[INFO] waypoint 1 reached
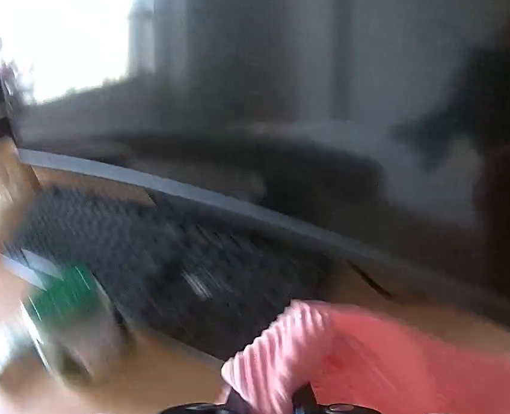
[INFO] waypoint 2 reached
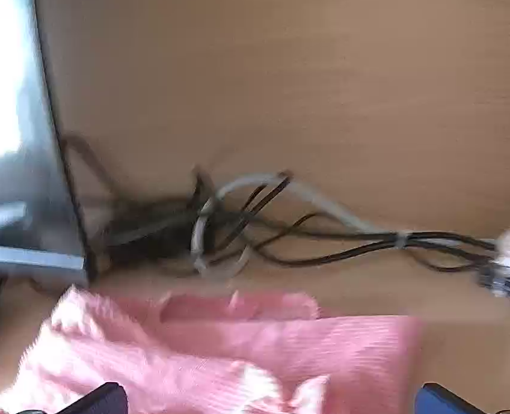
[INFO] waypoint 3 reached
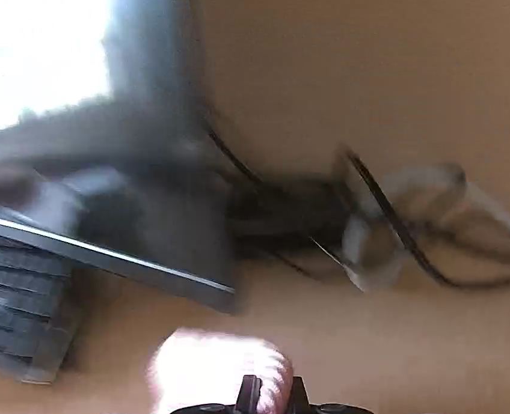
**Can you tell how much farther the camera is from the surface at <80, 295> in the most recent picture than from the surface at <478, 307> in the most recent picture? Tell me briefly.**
Close to 0.107 metres.

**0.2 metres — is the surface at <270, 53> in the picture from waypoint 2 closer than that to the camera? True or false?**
False.

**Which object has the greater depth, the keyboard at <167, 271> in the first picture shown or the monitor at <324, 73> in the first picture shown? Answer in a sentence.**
That's the keyboard.

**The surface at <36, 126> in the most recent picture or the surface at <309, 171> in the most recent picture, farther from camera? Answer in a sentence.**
The surface at <309, 171> in the most recent picture lies farther out.

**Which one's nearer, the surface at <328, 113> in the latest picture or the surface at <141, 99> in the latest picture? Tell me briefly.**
Closer: the surface at <141, 99> in the latest picture

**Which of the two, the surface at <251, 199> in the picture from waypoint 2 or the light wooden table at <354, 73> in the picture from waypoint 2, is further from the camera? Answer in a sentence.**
I'd go with the surface at <251, 199> in the picture from waypoint 2.

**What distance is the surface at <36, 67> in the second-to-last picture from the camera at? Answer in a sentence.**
The surface at <36, 67> in the second-to-last picture sits about 0.216 metres away.

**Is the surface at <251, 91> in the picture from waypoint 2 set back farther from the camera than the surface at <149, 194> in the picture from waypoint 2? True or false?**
False.

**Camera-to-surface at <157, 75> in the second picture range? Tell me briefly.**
Roughly 0.402 metres from the viewpoint.

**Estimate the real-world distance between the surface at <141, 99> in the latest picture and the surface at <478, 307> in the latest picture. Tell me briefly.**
Estimated: 0.238 metres.

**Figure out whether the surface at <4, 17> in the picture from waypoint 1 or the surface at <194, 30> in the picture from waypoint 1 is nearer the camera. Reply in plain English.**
Going with the surface at <194, 30> in the picture from waypoint 1.

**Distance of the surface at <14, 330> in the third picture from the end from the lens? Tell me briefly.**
Approximately 0.368 metres.

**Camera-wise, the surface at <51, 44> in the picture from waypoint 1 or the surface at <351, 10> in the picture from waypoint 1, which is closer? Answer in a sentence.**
That's the surface at <351, 10> in the picture from waypoint 1.

